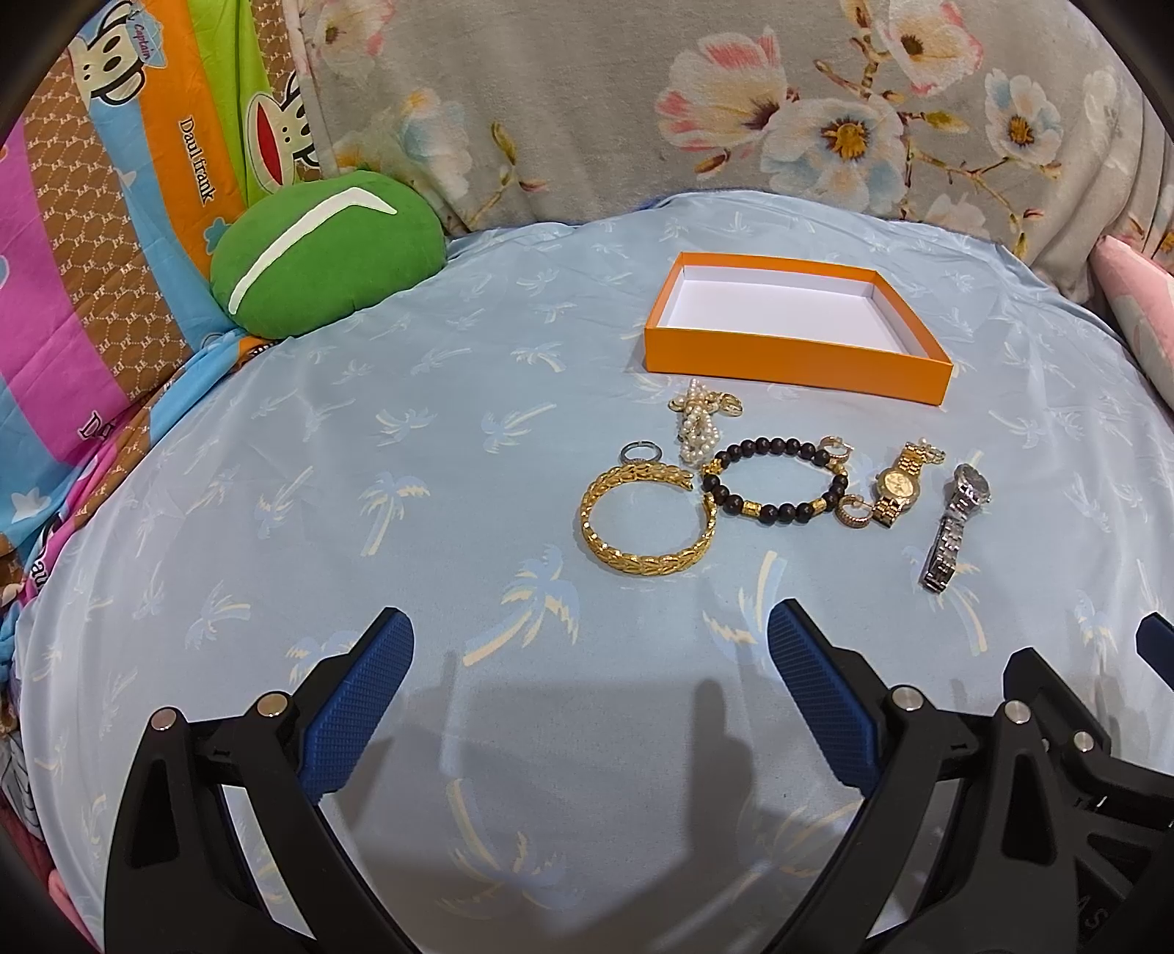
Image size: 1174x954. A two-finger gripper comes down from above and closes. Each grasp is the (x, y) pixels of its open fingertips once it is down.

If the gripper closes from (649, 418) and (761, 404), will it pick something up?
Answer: Yes

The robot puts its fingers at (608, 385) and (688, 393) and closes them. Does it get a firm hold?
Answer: No

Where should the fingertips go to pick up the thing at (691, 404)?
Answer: [[664, 416], [732, 428]]

